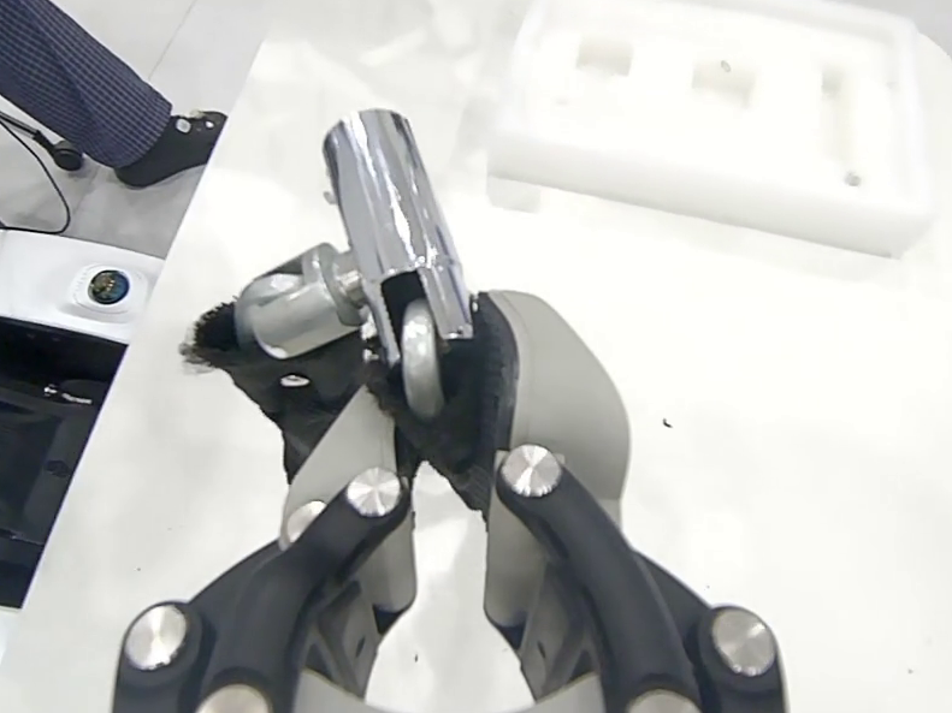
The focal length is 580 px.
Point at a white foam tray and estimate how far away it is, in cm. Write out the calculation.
Location: (681, 93)
Endpoints: (507, 74), (924, 133)
Size in the image = √((924 - 507)² + (133 - 74)²) = 421 px
Actual size ≈ 30.2 cm
Distance = focal length × actual size / size in the image = 580 × 30.2 / 421 = 41.6 cm
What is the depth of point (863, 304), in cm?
37.9
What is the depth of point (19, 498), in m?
0.679
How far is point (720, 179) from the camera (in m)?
0.381
